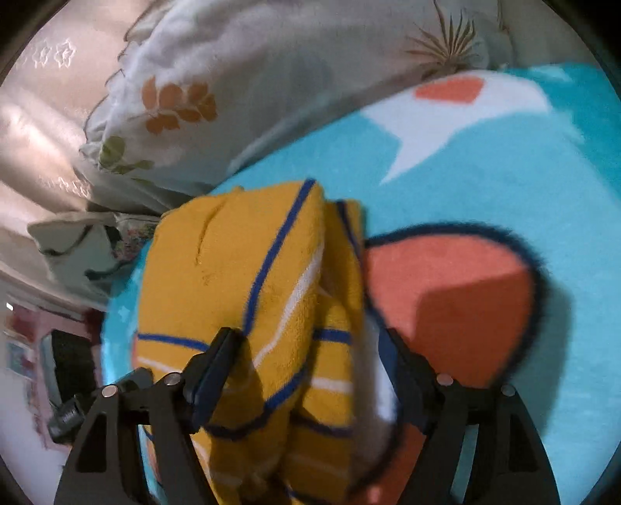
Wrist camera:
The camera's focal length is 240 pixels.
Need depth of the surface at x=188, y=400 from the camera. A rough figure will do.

7 centimetres

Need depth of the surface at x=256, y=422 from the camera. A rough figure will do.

9 centimetres

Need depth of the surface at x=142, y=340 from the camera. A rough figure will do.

17 centimetres

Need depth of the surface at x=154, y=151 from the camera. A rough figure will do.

19 centimetres

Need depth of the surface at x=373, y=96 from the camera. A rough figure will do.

15 centimetres

